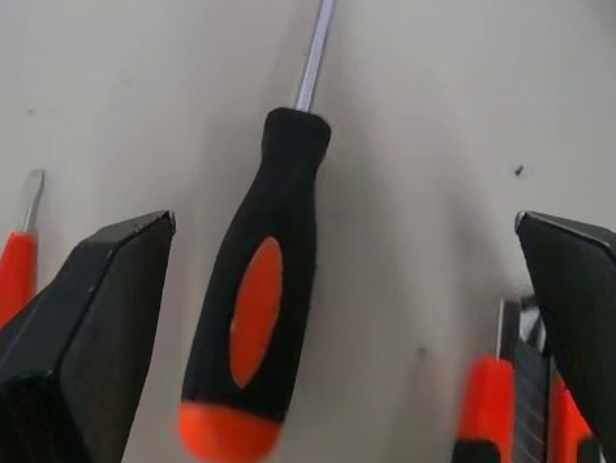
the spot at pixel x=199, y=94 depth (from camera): 5.7 inches
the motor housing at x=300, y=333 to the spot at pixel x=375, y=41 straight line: No motor housing in view
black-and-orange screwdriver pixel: x=261, y=300
